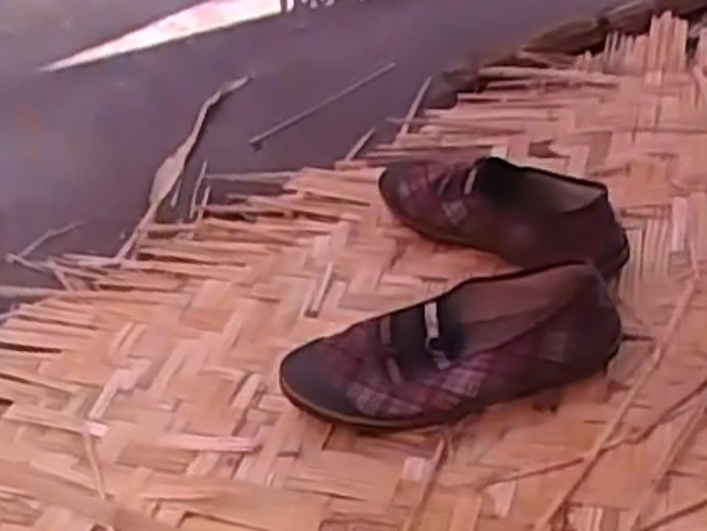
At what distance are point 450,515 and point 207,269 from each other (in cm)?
40.0

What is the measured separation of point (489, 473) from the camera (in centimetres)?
67.8

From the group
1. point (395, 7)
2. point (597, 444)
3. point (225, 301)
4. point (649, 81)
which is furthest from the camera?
point (395, 7)

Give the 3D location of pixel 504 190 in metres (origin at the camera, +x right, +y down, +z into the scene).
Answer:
(0.133, -0.066, 0.849)

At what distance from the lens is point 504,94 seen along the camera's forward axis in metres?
1.06

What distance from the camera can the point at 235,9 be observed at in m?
1.59

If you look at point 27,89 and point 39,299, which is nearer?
point 39,299

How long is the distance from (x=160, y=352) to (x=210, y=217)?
227 mm

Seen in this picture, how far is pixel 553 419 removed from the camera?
0.70 metres

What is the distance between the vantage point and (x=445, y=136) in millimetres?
1056

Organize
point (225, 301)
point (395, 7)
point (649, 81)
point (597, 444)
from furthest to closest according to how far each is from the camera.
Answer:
point (395, 7)
point (649, 81)
point (225, 301)
point (597, 444)

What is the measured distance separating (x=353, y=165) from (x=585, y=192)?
0.30 m

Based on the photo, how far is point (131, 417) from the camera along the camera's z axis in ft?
2.63

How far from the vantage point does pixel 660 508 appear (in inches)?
24.56

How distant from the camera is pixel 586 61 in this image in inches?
42.39

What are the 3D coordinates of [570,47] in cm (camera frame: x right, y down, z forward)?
(25.2, -25.3, 112.5)

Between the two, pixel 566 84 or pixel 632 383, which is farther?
pixel 566 84

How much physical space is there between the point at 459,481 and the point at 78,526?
28.1 cm

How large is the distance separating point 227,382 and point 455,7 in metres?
0.84

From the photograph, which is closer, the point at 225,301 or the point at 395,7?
the point at 225,301

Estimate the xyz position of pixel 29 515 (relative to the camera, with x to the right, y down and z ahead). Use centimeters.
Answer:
(-24.3, 18.7, 72.4)

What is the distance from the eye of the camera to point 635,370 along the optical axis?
28.14 inches

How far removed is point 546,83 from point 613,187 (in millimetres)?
223
